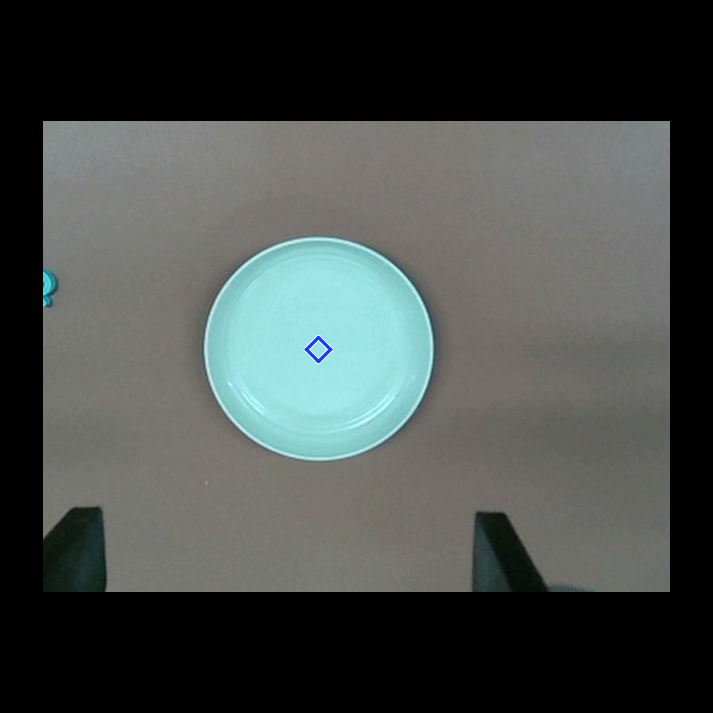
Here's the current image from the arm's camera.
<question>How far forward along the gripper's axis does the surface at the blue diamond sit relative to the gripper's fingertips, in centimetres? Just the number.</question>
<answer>39.9</answer>
